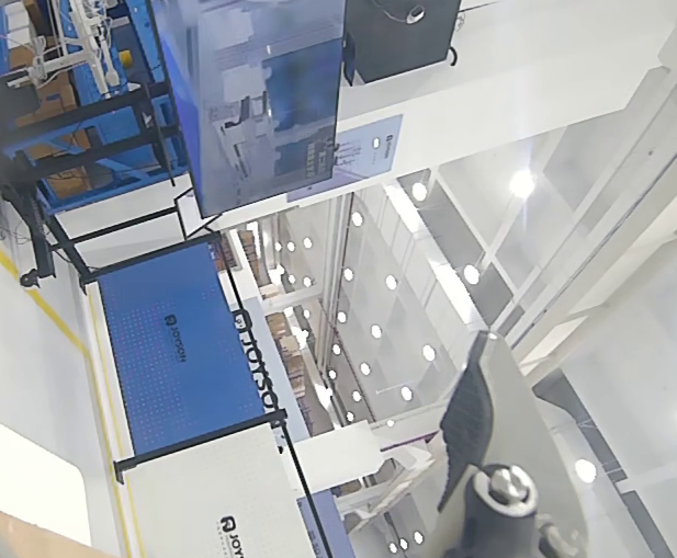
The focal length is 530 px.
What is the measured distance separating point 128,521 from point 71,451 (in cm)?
74.4

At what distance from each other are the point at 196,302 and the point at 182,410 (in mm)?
845

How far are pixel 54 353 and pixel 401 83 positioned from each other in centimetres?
281.0

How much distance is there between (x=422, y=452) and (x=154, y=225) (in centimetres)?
432.4

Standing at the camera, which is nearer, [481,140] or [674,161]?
[481,140]

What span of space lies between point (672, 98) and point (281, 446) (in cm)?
415.0

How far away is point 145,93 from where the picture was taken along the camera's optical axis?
7.791 ft

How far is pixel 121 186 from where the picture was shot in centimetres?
326.5

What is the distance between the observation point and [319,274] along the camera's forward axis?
6.433m

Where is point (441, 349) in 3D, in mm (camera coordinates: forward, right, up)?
(6534, 1198, -834)

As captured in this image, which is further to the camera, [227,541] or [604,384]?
[604,384]

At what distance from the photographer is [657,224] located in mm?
5211

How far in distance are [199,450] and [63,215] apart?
6.043 feet

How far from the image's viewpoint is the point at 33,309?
259.2 cm

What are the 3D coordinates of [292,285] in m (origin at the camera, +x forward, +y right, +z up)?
(6.353, -0.547, -0.077)

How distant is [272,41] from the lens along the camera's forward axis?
2293 mm

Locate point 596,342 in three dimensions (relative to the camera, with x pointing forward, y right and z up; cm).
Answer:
(636.3, 279.7, -71.0)

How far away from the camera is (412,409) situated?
21.931 feet

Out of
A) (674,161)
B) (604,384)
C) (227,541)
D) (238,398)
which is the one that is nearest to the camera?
(227,541)

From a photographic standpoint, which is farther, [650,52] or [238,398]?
[650,52]

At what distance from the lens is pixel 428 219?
251.75 inches

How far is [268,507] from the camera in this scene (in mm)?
3046

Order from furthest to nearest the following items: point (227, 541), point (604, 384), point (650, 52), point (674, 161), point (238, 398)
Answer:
point (604, 384), point (674, 161), point (650, 52), point (238, 398), point (227, 541)
